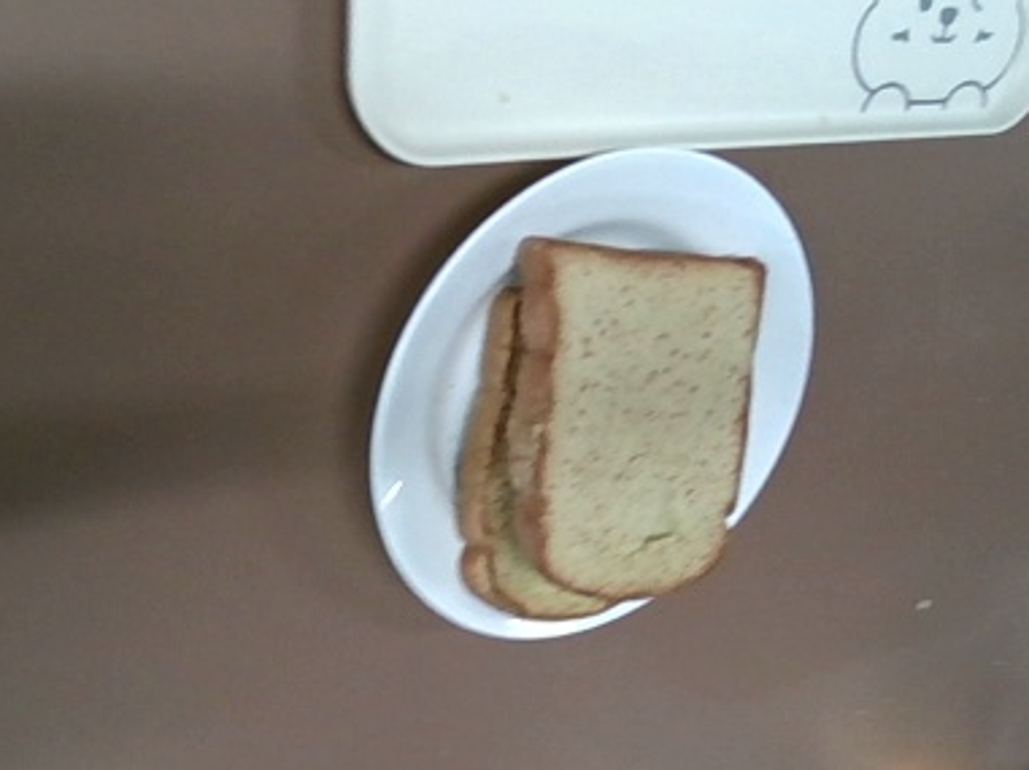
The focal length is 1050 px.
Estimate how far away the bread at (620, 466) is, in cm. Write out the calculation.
True span ≈ 13.9 cm
Edges: (607, 599), (643, 252)
Span in the image = √((643 − 607)² + (599 − 252)²) = 349 px
Distance from the camera = focal length × true span / span in the image = 1050 × 13.9 / 349 = 41.8 cm
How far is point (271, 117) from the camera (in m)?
0.358
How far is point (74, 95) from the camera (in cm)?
32.7
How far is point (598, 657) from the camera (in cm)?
55.2
